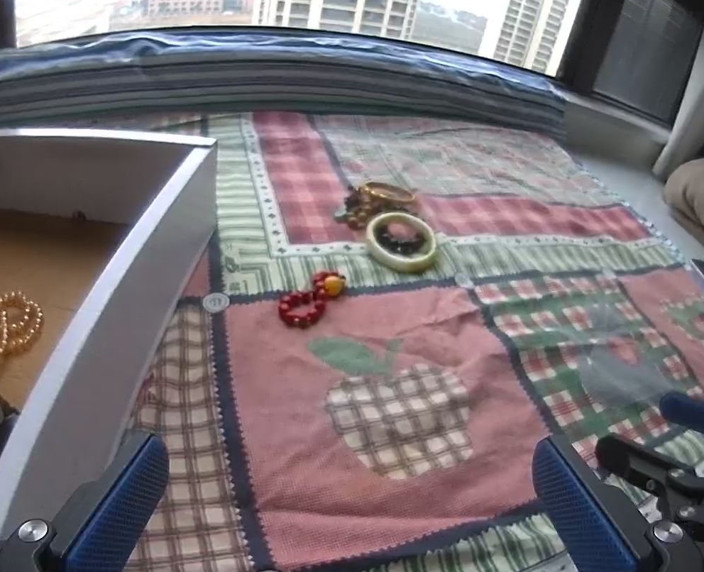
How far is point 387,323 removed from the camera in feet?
1.252

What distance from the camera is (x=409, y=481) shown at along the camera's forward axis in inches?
10.61

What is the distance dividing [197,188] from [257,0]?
60.5 cm

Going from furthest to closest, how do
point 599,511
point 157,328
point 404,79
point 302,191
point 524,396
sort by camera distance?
point 404,79
point 302,191
point 524,396
point 157,328
point 599,511

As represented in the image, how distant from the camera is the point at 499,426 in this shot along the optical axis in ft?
1.041

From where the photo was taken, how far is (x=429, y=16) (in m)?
0.823

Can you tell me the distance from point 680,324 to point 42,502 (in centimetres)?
67.2

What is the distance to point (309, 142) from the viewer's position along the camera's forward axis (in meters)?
0.612

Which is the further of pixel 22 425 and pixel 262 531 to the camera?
pixel 262 531

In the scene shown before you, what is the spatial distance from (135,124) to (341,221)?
1.256ft

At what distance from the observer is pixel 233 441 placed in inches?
10.64

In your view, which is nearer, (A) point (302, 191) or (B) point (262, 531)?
(B) point (262, 531)

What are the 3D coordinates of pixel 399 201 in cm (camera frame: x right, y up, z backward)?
(5.7, 10.1, -51.7)

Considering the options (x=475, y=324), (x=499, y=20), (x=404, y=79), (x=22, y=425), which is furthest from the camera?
(x=499, y=20)

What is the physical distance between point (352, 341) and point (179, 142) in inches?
9.33

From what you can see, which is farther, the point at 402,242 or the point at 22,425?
the point at 402,242

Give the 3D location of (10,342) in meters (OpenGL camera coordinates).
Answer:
(-0.276, -0.041, -0.273)

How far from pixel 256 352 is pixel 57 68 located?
0.600m

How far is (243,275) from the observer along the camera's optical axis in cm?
39.5

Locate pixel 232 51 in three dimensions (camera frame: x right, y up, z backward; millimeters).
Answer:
(-191, 382, -619)

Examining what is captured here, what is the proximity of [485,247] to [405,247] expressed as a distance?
0.101 m

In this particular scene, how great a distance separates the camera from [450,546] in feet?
0.755

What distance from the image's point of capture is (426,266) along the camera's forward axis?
44.7cm
